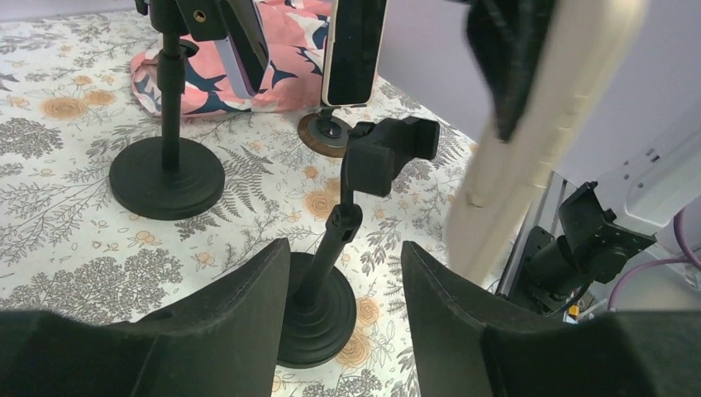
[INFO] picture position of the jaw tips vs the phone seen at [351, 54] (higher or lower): lower
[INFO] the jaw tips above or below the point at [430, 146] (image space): below
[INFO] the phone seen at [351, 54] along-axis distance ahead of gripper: 34.9 cm
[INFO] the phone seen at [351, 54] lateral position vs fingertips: 0.1 cm right
